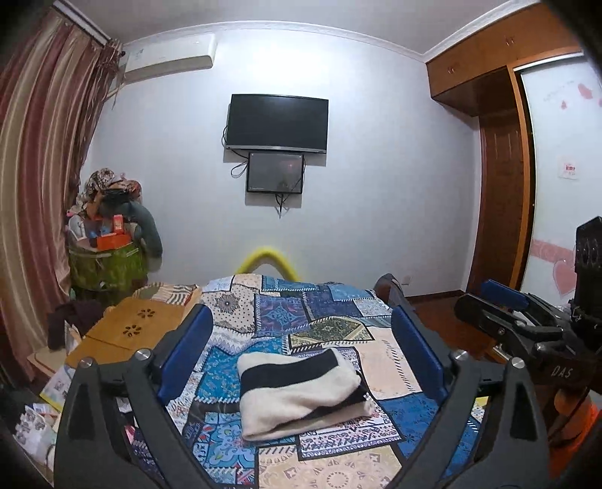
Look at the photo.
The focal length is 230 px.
Q1. Give the depth of the spot at 225,208 relative to the camera.
A1. 1.63m

Q2. distance from camera to the spot at 449,181?
A2. 1.88m

Q3. Would you say the spot at 267,107 or the spot at 307,365 is farther from the camera?
A3. the spot at 267,107

Q4. What's the range from the camera to the spot at 376,313?
A4. 0.85m

Q5. Which is the more distant of the spot at 481,310 and the spot at 214,84?
A5. the spot at 214,84

Q6. Distance from the spot at 449,181 to the spot at 267,107?
A6. 1.79m

Q7. Calculate the distance from the spot at 225,208 to the spot at 376,313.
A7. 1.28m

